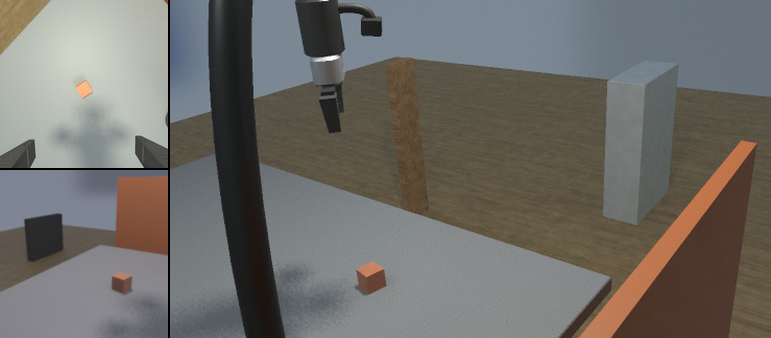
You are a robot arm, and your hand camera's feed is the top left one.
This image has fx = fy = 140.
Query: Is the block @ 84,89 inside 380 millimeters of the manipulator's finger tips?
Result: Yes
